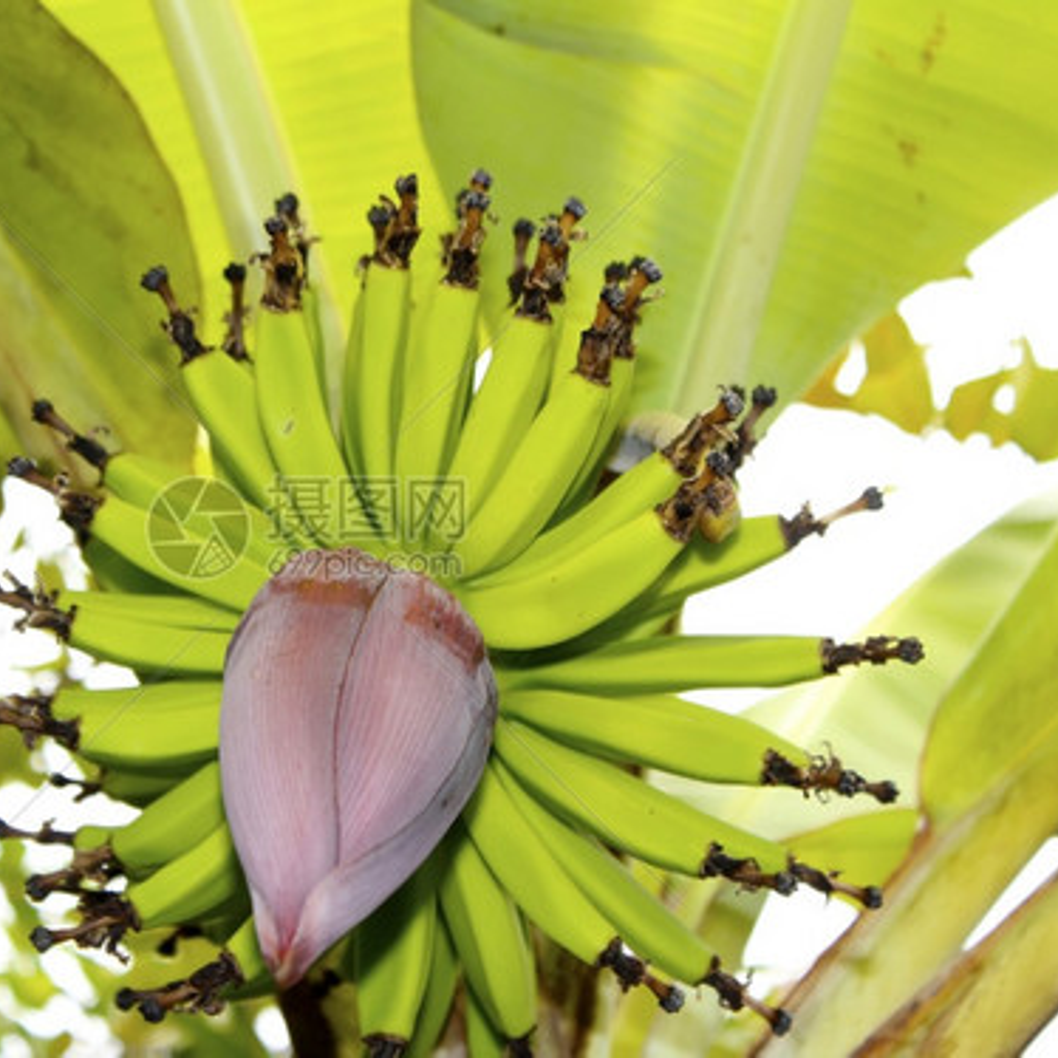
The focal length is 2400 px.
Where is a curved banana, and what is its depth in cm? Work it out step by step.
Location: (714, 663)
Endpoints: (530, 677), (920, 649)
Size in pixels = √((920 − 530)² + (677 − 649)²) = 391 px
Physical size ≈ 14.2 cm
Distance = focal length × physical size / size in pixels = 2400 × 14.2 / 391 = 87.2 cm
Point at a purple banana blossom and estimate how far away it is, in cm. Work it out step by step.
Location: (349, 742)
Endpoints: (287, 985), (383, 567)
Size in pixels = √((383 − 287)² + (985 − 567)²) = 429 px
Physical size ≈ 13.8 cm
Distance = focal length × physical size / size in pixels = 2400 × 13.8 / 429 = 77.2 cm
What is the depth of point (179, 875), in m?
0.869
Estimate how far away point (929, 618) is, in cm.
126.7
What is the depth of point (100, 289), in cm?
113.8
